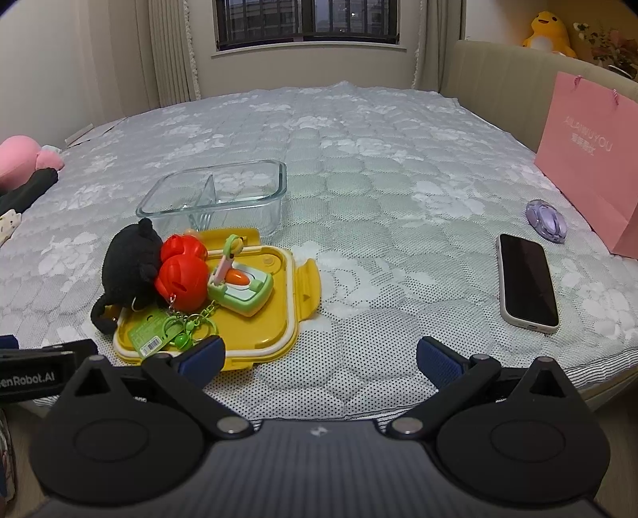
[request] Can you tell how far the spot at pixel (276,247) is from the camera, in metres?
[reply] approximately 0.326 m
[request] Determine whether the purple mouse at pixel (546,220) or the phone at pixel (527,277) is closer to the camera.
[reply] the phone
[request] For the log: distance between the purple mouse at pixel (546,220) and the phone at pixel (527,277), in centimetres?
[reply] approximately 14.1 cm
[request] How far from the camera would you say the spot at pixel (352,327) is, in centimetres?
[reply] approximately 25.4 cm
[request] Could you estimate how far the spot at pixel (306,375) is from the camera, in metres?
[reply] approximately 0.225 m
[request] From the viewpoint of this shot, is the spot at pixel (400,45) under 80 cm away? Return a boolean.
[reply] false
